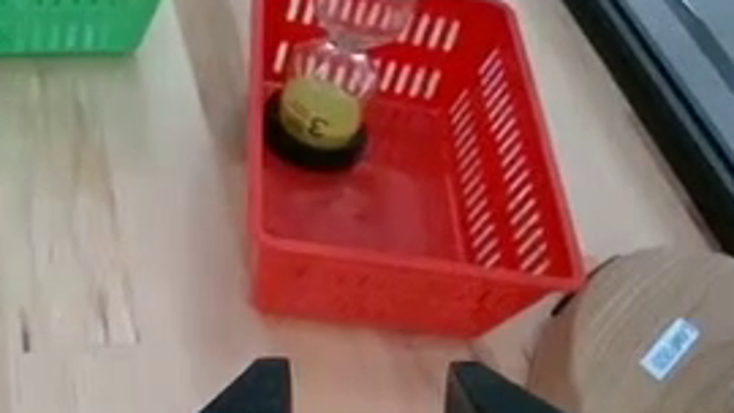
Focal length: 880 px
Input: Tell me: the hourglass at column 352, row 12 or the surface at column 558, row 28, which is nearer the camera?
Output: hourglass at column 352, row 12
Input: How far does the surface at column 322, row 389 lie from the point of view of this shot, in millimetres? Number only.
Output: 304
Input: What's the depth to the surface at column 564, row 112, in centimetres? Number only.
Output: 45.0
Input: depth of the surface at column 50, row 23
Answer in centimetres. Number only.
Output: 35.1
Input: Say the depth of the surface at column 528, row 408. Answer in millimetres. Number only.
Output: 91
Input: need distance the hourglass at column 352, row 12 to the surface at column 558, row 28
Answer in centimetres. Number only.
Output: 20.7
